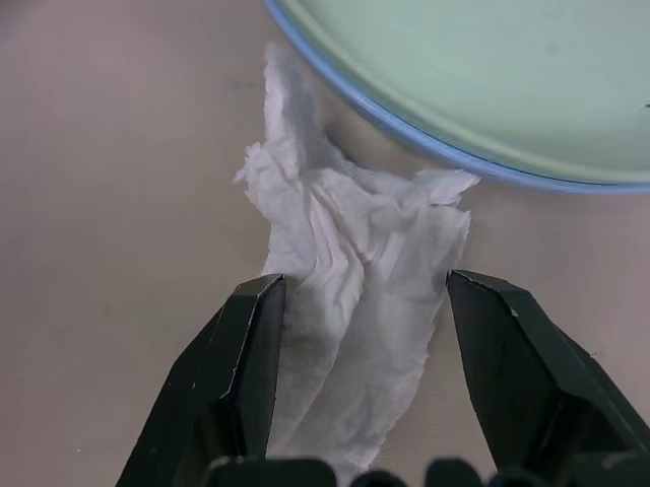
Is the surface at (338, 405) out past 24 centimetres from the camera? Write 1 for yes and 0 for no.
0
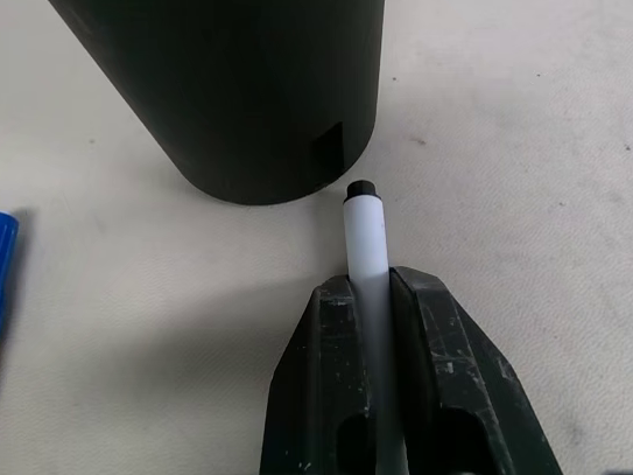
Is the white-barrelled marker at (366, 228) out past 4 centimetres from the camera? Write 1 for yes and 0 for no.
1
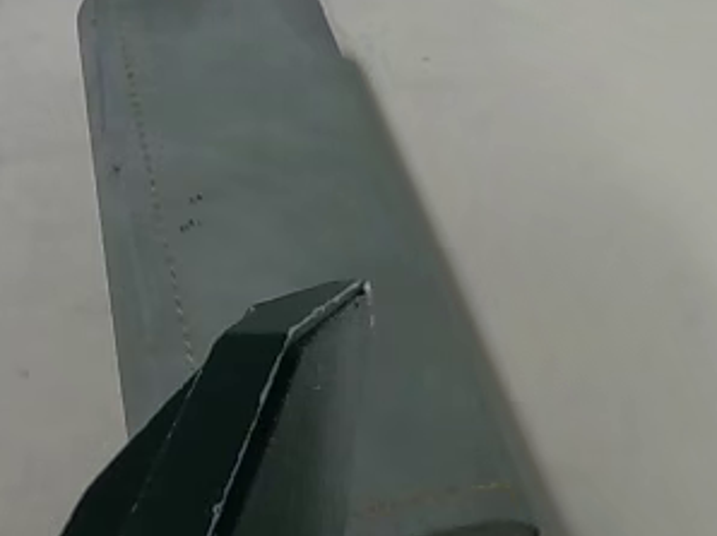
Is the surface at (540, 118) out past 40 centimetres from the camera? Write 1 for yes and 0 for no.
0
